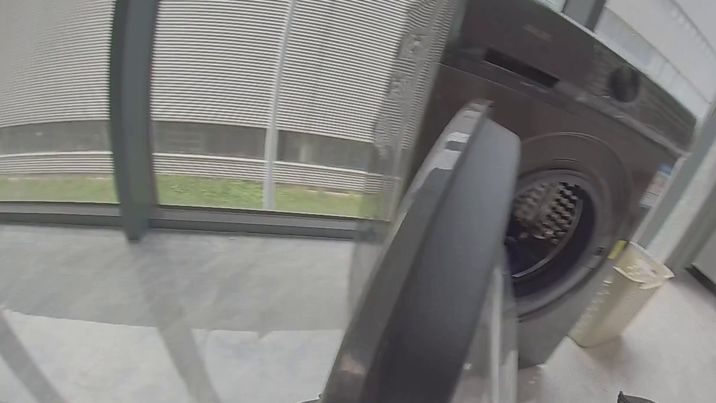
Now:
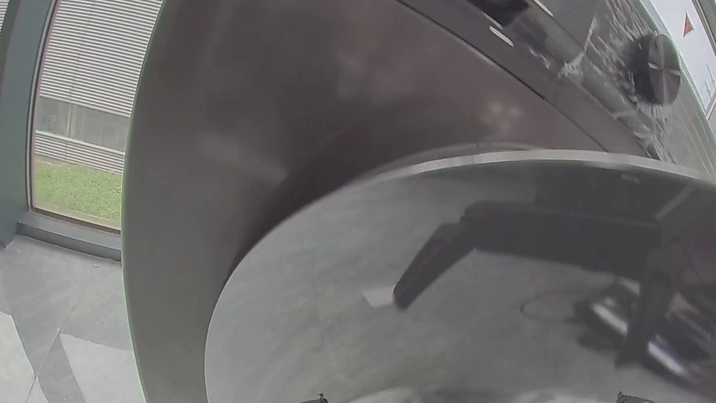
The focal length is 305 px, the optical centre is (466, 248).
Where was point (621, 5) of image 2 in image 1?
[603, 60]
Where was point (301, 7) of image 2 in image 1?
[482, 96]
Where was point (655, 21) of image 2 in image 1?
[623, 60]
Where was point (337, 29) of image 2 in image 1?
[495, 102]
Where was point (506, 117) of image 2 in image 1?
[554, 123]
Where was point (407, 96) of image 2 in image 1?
[518, 122]
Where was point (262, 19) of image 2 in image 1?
[469, 101]
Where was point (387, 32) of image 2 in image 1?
[511, 101]
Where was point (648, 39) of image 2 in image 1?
[619, 72]
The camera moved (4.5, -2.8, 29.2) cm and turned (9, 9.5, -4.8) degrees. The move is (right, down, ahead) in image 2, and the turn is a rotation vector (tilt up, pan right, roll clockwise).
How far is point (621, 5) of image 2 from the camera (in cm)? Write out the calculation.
In image 1: (603, 60)
Lens distortion: too large to triangulate
Depth ≈ 16.3 cm
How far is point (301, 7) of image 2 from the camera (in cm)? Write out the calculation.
In image 1: (482, 96)
Lens distortion: too large to triangulate
Depth ≈ 10.4 cm
